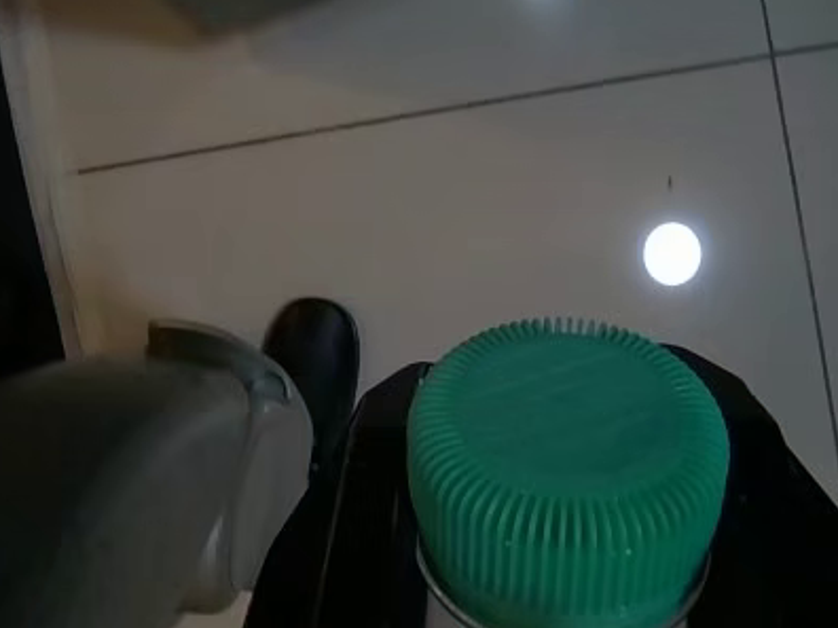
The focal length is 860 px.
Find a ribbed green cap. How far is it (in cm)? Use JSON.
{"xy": [563, 442], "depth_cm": 7.0}
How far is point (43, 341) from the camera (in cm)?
62.7
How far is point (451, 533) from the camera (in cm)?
6.8
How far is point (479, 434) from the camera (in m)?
0.071
